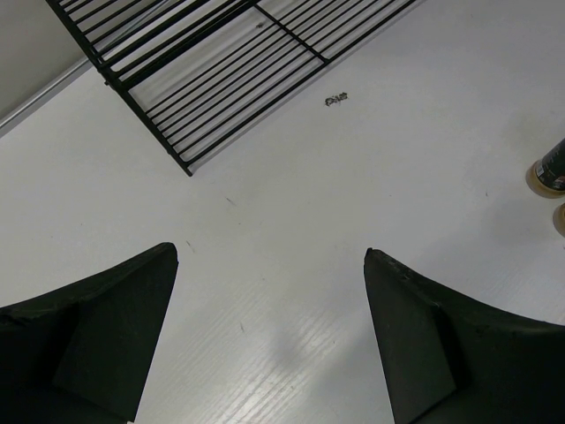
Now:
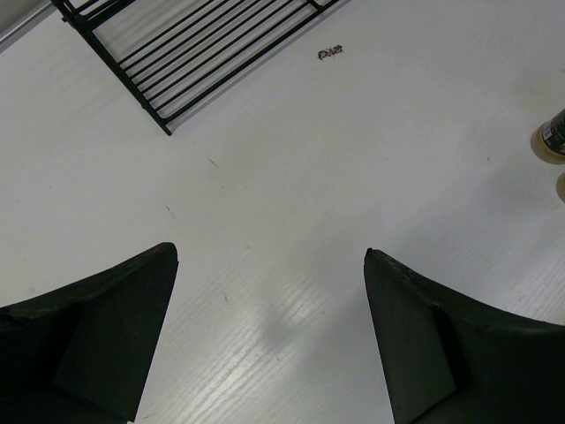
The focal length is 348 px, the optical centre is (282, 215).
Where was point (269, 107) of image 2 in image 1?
[282, 149]
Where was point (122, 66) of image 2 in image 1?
[149, 115]
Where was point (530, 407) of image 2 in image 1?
on the gripper
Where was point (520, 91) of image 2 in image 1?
[513, 132]
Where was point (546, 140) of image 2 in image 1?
[539, 177]
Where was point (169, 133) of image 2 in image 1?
[190, 175]
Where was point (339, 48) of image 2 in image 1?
[344, 95]
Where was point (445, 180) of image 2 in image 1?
[446, 215]
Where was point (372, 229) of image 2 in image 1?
hidden
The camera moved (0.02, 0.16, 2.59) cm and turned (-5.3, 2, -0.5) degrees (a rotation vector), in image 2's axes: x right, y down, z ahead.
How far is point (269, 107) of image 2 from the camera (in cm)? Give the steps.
In image 1: (282, 149)
Lens distortion: small
Corrected for the turn = (282, 149) rotated by (5.3, -2, 0.5) degrees = (270, 115)
Disparity in y = 115 - 107 = 8 px, too small to triangulate
Depth ≈ 36.0 cm
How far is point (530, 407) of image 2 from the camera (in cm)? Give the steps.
In image 1: it moves with the camera, so can't triangulate
Depth ≈ 5.4 cm
